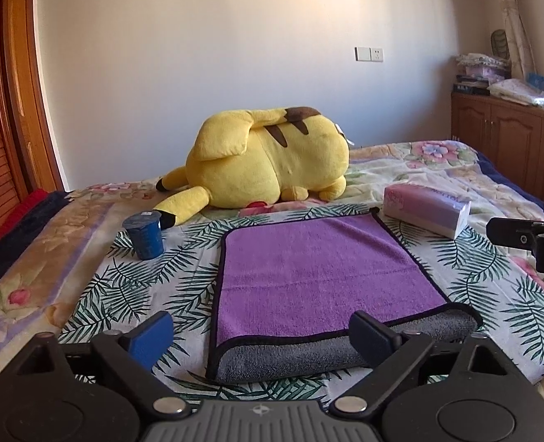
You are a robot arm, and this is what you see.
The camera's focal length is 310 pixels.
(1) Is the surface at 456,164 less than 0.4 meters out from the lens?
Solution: No.
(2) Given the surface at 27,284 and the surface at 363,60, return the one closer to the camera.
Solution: surface at 27,284
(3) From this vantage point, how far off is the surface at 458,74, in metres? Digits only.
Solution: 1.52
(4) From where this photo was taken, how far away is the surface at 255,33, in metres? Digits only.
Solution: 1.42
